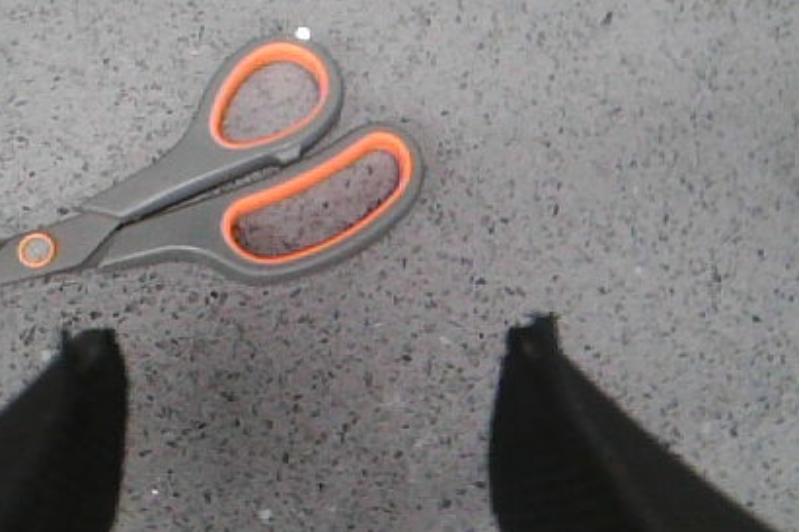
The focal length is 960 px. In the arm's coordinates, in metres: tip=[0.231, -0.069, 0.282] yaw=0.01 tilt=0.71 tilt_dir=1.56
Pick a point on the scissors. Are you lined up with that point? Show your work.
Scissors: at (135, 225)
Spot straight below the gripper: (278, 450)
Gap right in the picture ≈ -0.046 m
Gap up in the picture ≈ 0.063 m
Picture right, in the arm's axes = (cos(yaw), sin(yaw)) = (cos(0.01), sin(0.01)) = (1.000, 0.010)
Picture up, in the arm's axes = (-sin(yaw), cos(yaw)) = (-0.010, 1.000)
Move = gap right · picture right + gap up · picture up = -0.046 · (1.000, 0.010) + 0.063 · (-0.010, 1.000) = (-0.047, 0.063) m
Goal = tip + move = (0.231, -0.069) + (-0.047, 0.063) = (0.184, -0.006) m
Length of the move = √((-0.047)² + 0.063²) = 0.079 m
Lined up (within 0.02 m)? 0.079 ≥ 0.02, so no
